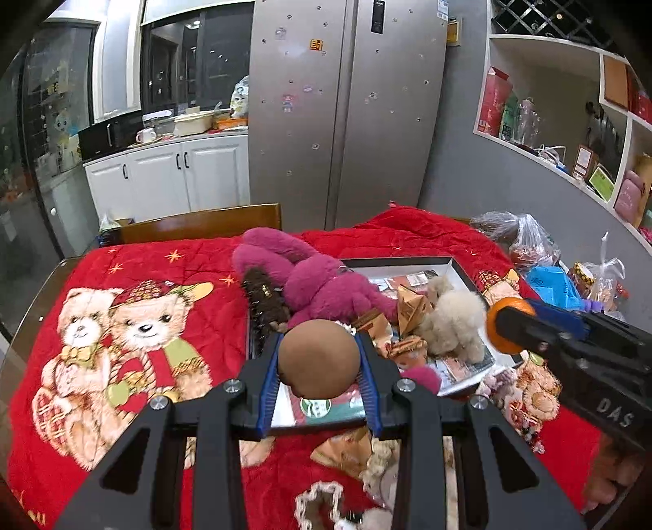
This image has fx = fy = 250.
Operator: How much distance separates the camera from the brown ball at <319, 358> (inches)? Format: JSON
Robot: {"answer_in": 3.6}
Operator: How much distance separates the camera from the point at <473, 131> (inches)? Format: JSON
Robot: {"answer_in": 32.4}
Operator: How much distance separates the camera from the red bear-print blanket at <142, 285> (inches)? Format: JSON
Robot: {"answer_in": 12.6}
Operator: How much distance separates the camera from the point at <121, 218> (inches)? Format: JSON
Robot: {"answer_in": 56.3}
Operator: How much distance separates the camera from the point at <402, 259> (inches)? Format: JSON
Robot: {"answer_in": 14.1}
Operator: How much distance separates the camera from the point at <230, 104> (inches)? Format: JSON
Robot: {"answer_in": 51.3}
